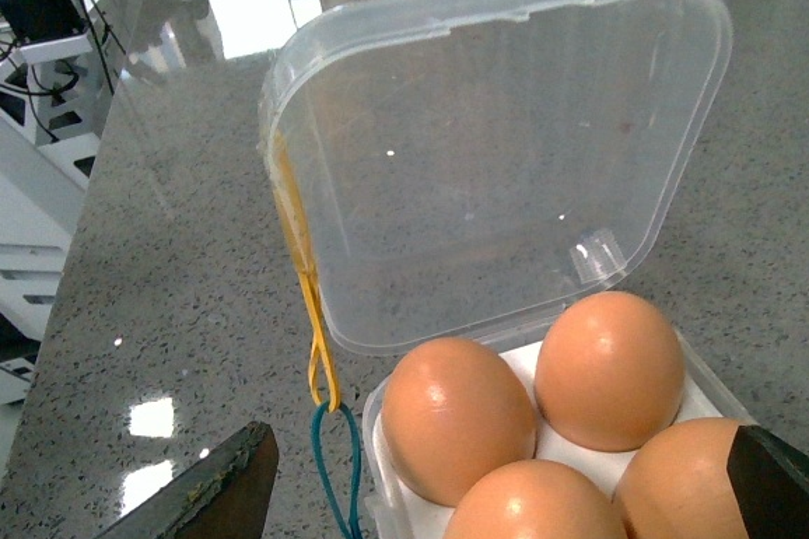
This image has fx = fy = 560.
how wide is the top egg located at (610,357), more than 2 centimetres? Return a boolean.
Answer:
true
